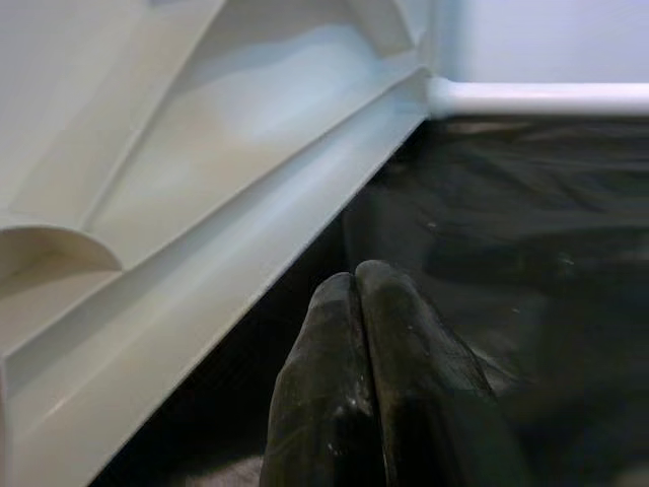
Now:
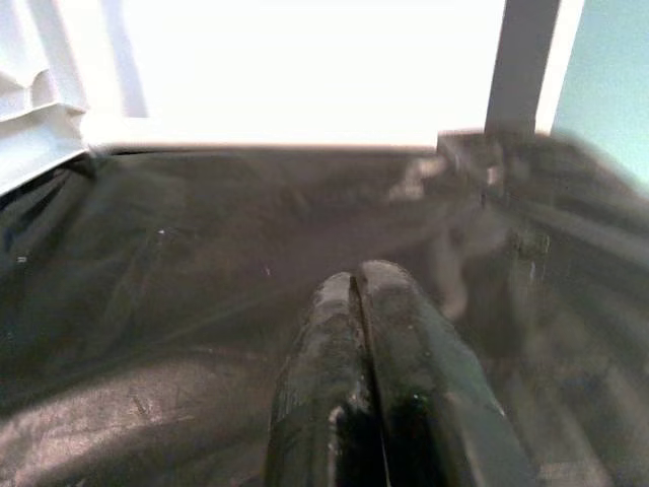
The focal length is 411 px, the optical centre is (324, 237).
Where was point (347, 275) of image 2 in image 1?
on the gripper
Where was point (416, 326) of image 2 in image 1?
on the gripper
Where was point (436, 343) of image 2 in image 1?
on the gripper
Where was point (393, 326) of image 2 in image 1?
on the gripper
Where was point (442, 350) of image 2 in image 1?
on the gripper
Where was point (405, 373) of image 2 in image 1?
on the gripper
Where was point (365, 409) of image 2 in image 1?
on the gripper
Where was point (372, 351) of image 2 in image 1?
on the gripper
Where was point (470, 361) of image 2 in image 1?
on the gripper
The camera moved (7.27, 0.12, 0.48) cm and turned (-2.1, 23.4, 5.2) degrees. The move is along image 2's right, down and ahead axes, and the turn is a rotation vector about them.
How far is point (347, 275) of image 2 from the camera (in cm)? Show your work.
In image 1: it moves with the camera, so can't triangulate
Depth by eye ≈ 9.0 cm
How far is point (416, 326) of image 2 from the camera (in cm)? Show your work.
In image 1: it moves with the camera, so can't triangulate
Depth by eye ≈ 6.5 cm
